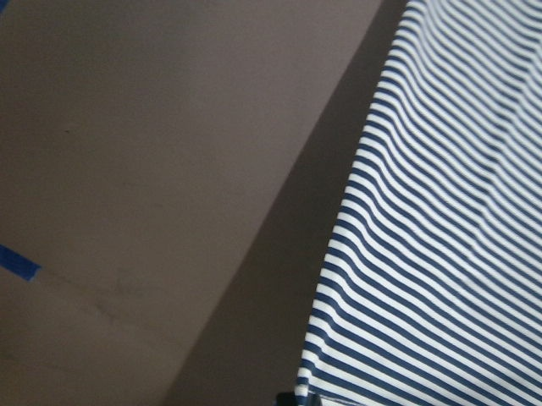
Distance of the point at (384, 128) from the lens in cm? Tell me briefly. 21.5 centimetres.
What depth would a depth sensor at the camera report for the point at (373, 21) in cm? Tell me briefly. Close to 23.9 centimetres.
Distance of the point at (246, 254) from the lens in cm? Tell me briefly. About 23.2 centimetres.
